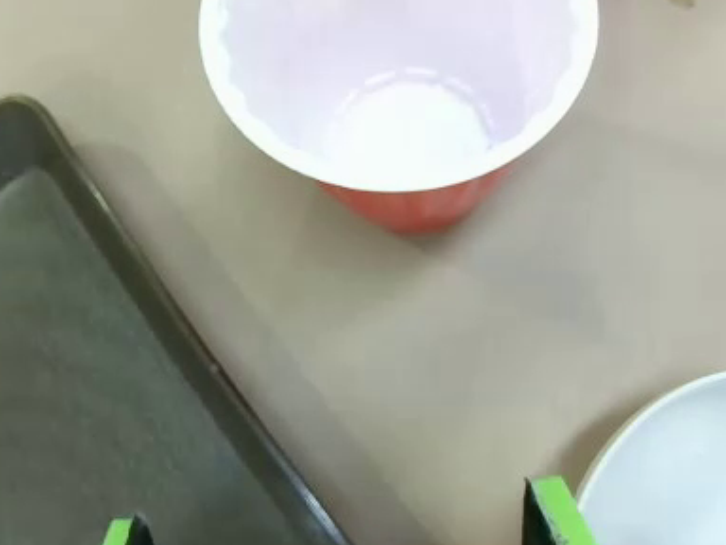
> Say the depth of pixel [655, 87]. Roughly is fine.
10 in.
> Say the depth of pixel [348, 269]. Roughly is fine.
10 in.
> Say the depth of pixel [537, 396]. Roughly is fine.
9 in.
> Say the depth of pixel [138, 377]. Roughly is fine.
9 in.
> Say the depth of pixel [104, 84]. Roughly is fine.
10 in.
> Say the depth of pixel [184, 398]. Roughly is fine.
9 in.
